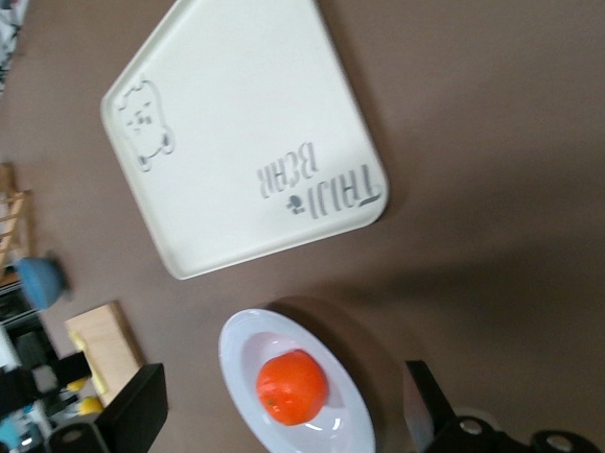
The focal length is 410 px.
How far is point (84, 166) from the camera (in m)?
0.670
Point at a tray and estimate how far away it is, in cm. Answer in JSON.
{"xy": [237, 130], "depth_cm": 40.6}
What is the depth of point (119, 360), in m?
0.817
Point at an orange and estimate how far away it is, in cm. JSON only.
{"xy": [293, 388], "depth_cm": 40.2}
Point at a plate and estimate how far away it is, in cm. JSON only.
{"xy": [334, 440], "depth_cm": 43.4}
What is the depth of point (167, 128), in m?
0.480
